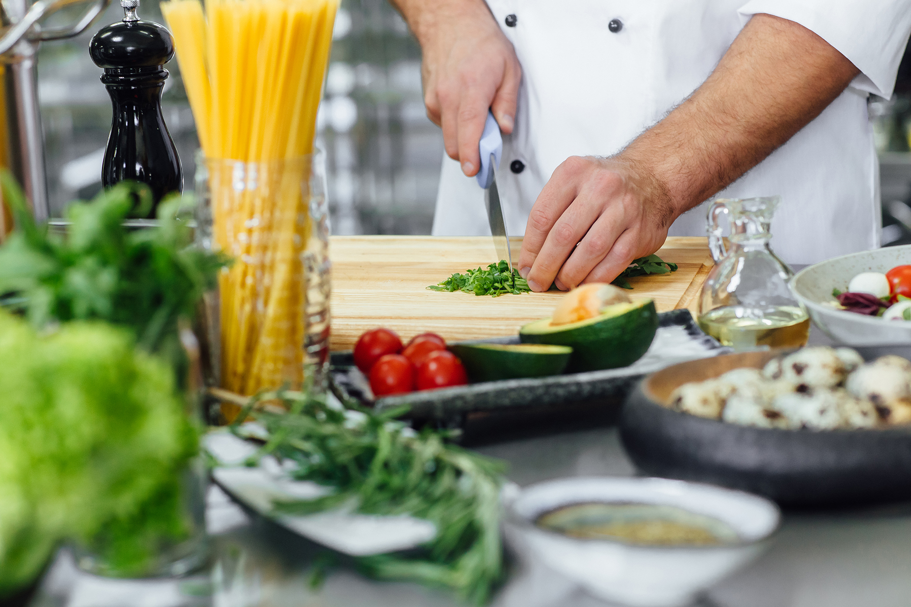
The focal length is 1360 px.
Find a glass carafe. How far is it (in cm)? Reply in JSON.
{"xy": [750, 281], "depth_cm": 107.8}
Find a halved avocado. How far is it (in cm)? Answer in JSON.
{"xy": [601, 336], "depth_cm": 95.0}
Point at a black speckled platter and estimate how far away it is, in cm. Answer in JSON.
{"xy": [538, 389], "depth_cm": 90.6}
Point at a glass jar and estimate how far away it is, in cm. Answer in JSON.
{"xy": [267, 272], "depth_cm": 88.7}
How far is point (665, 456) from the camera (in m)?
0.806
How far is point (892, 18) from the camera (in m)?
1.468
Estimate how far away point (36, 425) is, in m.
0.663
